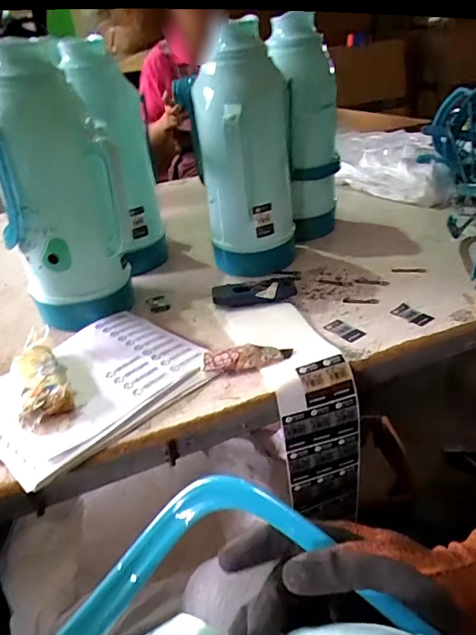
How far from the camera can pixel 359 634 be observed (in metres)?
0.244

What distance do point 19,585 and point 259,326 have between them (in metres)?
0.434

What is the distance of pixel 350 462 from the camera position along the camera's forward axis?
612mm

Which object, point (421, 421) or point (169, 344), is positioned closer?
point (169, 344)

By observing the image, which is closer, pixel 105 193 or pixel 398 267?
pixel 105 193

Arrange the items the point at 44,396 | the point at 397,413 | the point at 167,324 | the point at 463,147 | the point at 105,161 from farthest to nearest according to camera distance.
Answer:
the point at 397,413 → the point at 463,147 → the point at 167,324 → the point at 105,161 → the point at 44,396

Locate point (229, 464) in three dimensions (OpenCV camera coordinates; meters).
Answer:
(-0.013, 0.228, 0.696)

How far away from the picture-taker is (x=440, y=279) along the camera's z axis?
741mm

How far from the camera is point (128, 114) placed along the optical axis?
750 mm

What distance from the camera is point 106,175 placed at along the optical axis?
611 mm

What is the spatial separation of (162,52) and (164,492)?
5.055 ft

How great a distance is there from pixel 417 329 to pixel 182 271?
458mm

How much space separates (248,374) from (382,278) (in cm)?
33.4

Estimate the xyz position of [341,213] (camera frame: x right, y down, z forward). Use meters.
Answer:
(0.268, -0.270, 1.169)

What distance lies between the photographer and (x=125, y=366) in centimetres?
58.8

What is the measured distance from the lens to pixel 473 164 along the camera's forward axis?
0.967 m

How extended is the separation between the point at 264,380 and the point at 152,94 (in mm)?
1608

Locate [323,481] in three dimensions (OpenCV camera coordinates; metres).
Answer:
(0.117, 0.223, 0.612)

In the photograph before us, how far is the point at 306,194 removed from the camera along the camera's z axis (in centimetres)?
90.1

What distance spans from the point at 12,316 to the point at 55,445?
0.373 m

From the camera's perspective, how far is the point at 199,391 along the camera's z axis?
0.560 meters

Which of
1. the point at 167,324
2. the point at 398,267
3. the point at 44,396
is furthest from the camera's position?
the point at 398,267

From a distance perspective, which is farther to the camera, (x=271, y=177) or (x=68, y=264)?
(x=271, y=177)
